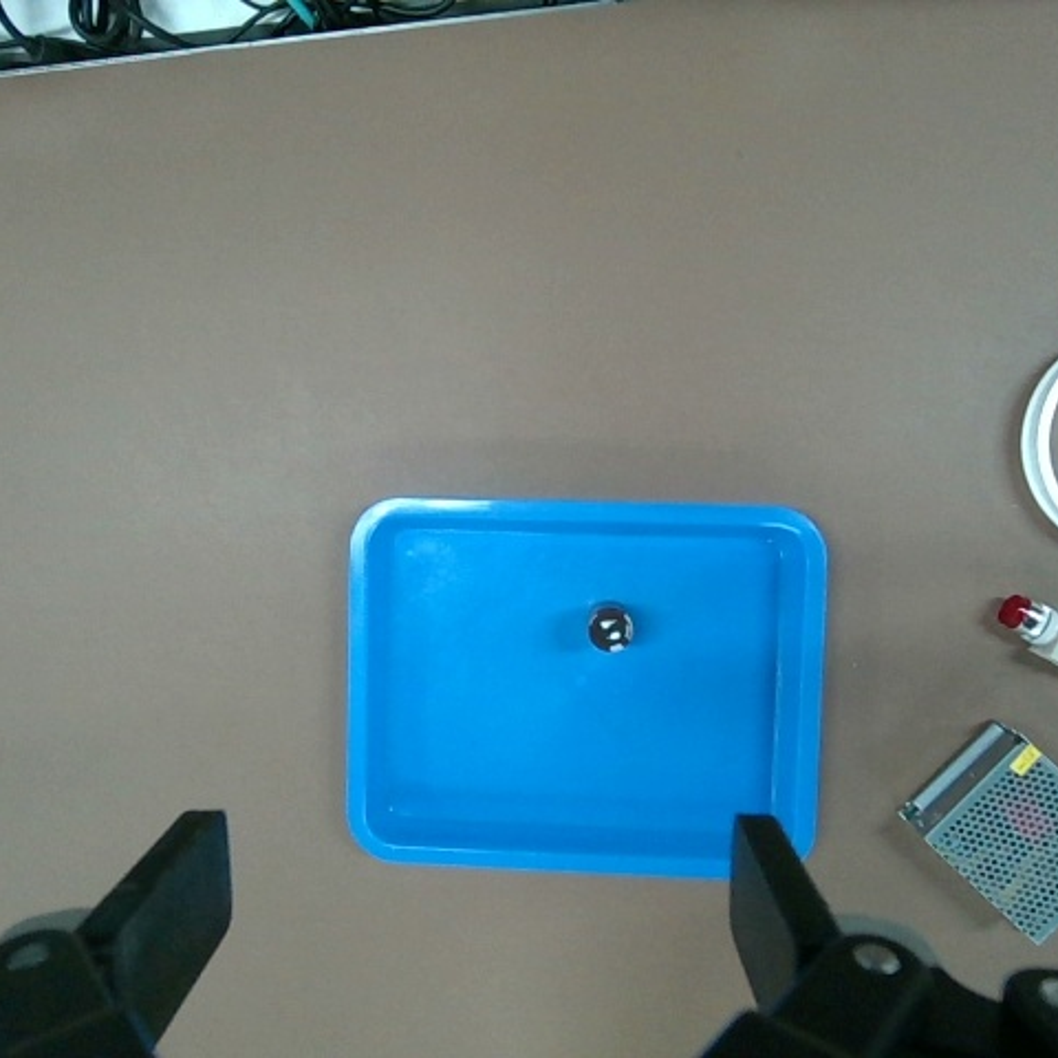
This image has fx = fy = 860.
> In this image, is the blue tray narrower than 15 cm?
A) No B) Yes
A
